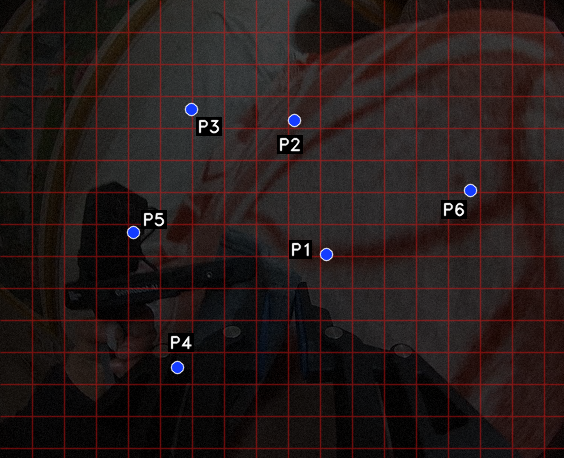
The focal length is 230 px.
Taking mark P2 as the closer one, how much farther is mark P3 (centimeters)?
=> Mark P3 is farther by 20.5 cm.
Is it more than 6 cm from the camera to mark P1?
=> Yes
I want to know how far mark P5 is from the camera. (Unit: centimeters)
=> About 19.7 cm.
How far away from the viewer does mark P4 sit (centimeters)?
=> Roughly 6.0 cm.
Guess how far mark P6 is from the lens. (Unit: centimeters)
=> 7.7 cm or so.
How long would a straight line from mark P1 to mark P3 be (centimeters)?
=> About 55.8 cm.
